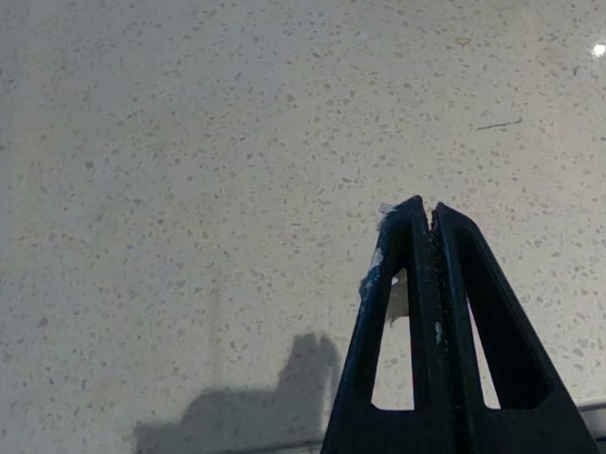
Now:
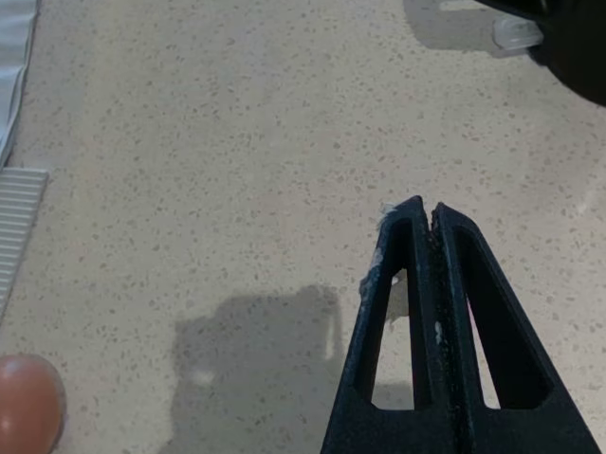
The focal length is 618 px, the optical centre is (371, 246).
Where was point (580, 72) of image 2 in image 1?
out of view
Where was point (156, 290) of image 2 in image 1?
[36, 20]
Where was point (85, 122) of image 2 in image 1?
out of view
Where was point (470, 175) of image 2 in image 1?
out of view
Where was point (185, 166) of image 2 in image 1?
out of view
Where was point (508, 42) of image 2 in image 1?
out of view
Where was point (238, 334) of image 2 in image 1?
[113, 50]
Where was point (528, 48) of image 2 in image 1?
out of view
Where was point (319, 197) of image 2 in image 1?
out of view
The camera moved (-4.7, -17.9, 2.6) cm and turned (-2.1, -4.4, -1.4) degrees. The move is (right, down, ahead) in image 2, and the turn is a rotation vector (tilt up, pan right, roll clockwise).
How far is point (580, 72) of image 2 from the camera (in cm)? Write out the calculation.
Same point in image 1: out of view, so can't triangulate
Depth by eye ~ 36.2 cm
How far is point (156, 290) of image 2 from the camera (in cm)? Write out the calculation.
Same point in image 1: (36, 20)
Lens distortion: small
Corrected for the turn = (36, 20) rotated by (2.1, 4.4, 1.4) degrees = (97, -4)
Disparity in y = -4 - 290 = -294 px
Pixels from centre = -4 - 246 = -250 px
Depth = (focal length * move down - pixels from centre * move ahead) / disparity = (618 * (-17.9) - (-250) * 2.6) / (-294) = (-11062.2 - (-650)) / (-294) = -10412.2 / (-294) = 35.4 cm
